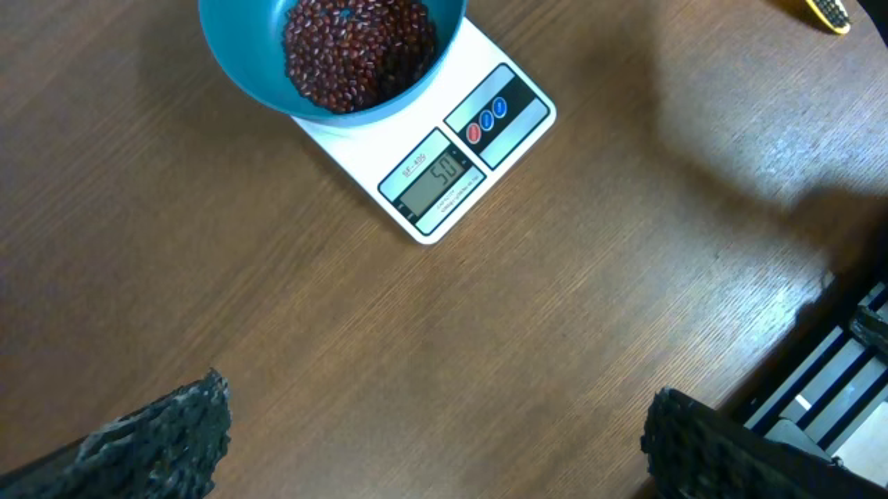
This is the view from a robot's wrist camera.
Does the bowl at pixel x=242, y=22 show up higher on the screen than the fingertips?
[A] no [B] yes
B
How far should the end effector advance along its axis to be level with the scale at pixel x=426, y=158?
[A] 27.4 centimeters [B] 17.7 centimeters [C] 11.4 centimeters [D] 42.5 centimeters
A
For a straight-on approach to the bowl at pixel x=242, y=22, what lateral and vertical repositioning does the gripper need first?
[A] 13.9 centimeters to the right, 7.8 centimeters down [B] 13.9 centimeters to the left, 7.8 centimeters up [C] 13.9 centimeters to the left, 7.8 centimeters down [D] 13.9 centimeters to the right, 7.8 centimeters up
B
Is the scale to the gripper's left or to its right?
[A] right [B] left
B
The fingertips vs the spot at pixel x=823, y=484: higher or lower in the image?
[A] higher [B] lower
A
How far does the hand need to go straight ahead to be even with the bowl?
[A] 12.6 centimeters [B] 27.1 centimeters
B
